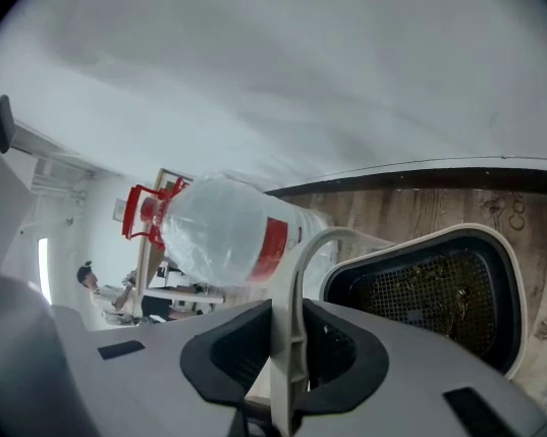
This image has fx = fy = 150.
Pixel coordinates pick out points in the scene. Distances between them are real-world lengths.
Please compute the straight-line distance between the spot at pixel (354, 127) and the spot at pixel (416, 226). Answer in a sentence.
I get 0.266 meters.
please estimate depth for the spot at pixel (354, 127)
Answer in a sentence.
Its depth is about 0.218 meters.
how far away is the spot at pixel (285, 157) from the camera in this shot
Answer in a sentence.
The camera is 0.417 meters from the spot at pixel (285, 157).
